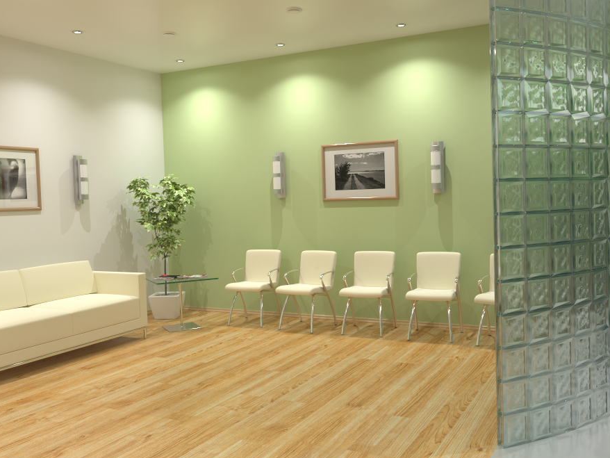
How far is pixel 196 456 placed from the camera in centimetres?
373

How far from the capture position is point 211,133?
8.41 m

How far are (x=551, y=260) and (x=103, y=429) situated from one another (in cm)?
315

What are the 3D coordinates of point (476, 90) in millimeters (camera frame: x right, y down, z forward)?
(1878, -1516, 6699)

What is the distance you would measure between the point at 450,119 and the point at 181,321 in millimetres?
3967

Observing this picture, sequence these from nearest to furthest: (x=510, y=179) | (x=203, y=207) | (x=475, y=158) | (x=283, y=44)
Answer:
(x=510, y=179) → (x=475, y=158) → (x=283, y=44) → (x=203, y=207)

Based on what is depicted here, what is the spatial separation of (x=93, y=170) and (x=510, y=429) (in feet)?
19.3

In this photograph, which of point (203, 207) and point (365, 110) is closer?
point (365, 110)

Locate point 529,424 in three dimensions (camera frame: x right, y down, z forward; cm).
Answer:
(136, 119, 373)

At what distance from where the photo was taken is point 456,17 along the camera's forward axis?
6313 millimetres

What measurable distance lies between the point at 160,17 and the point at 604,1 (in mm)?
4024

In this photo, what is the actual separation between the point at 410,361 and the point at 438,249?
175 centimetres

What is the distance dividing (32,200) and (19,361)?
207 cm

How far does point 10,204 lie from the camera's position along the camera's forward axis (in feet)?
21.9

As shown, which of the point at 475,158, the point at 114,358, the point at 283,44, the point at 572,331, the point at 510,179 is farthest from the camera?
the point at 283,44

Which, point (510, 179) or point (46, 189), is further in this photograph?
point (46, 189)

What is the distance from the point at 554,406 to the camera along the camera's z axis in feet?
12.5

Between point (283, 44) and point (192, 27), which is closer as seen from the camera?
point (192, 27)

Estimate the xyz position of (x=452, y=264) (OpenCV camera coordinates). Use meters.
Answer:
(1.63, 0.39, 6.76)

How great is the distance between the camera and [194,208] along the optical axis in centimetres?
862

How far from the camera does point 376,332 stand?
690cm

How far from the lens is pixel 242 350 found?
248 inches

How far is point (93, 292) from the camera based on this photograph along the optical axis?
715 cm
